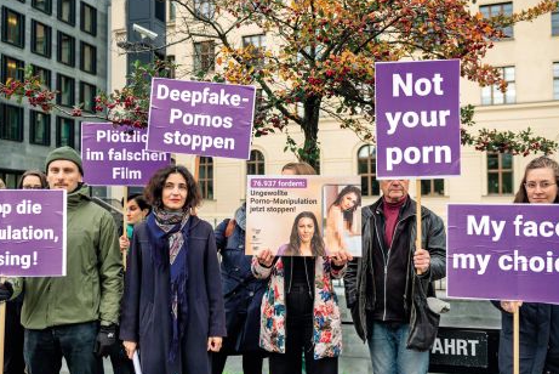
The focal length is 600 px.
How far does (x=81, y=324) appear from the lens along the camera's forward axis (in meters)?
3.94

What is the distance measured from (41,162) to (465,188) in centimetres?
2834

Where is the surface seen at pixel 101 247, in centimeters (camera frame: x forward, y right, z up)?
(411, -124, -42)

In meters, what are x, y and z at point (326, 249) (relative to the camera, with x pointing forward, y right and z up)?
(3.91, 0.31, -0.41)

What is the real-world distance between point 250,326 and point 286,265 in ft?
2.16

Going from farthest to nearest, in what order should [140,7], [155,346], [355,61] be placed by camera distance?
[140,7] > [355,61] > [155,346]

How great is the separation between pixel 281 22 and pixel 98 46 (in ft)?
146

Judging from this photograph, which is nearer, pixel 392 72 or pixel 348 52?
pixel 392 72

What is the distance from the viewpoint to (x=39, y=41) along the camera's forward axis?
4233 centimetres

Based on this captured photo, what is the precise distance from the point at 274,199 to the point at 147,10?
5.73 metres

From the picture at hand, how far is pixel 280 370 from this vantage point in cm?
409

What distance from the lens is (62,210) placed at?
396cm

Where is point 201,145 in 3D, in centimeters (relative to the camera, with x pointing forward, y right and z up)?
(504, -66, 35)

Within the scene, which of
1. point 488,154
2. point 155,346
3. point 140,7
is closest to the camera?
point 155,346

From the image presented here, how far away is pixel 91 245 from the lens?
13.4 ft

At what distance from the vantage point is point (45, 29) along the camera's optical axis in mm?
42783

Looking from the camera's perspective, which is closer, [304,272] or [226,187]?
[304,272]

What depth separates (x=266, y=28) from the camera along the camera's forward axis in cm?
672

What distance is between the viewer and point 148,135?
16.3ft

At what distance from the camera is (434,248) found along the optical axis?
415cm

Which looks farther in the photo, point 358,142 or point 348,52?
point 358,142

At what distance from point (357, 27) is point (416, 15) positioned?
25.0 inches

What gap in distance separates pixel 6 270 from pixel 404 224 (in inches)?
108
